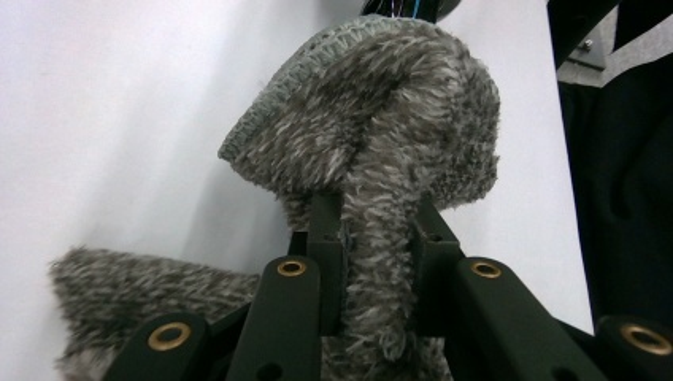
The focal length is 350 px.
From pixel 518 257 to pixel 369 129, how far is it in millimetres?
127

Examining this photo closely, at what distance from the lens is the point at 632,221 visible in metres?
0.245

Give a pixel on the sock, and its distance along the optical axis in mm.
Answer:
[381, 119], 85 mm

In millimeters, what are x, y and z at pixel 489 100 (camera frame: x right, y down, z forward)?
(38, -22, 85)

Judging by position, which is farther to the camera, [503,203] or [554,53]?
[554,53]

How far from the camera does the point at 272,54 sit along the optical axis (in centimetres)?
18.6

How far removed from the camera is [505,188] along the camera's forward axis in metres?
0.184

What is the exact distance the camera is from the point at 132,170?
15.1 centimetres

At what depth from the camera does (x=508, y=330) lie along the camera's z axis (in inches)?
2.17

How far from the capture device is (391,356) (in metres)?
0.077

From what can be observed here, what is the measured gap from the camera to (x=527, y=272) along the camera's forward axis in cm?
16.9

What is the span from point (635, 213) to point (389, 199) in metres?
0.263

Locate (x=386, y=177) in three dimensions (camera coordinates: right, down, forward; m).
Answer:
(0.012, -0.003, 0.082)

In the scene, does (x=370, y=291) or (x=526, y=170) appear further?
(x=526, y=170)

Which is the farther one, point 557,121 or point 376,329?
point 557,121

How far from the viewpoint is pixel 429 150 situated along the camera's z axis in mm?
83

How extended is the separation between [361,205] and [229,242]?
8.6 centimetres
